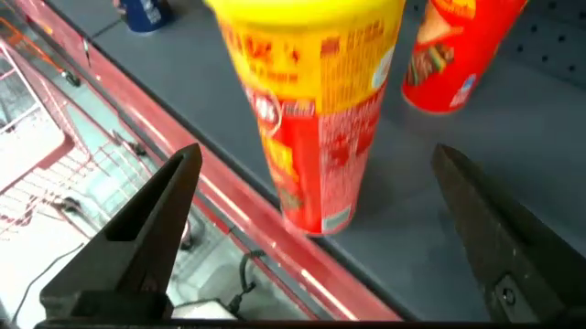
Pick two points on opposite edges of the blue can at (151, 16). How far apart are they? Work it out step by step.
Actual span ~ 6.3 cm
Edges: (122, 16), (172, 16)
Span in pixels = 172 - 122 = 50 px
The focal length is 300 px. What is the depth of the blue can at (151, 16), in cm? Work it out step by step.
Depth = focal length * actual span / span in pixels = 300 * 6.3 / 50 = 37.8 cm
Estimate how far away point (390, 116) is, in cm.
30.7
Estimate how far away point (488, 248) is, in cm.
8.5
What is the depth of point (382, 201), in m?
0.263
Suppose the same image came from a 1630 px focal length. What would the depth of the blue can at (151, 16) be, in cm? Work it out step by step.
Depth = focal length * actual span / span in pixels = 1630 * 6.3 / 50 = 205.4 cm
